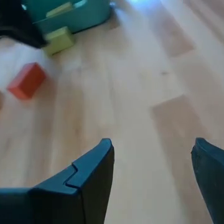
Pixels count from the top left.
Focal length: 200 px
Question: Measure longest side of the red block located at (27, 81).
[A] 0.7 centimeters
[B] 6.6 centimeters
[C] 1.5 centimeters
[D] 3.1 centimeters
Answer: B

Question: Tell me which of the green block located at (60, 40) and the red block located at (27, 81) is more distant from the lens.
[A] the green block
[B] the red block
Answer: A

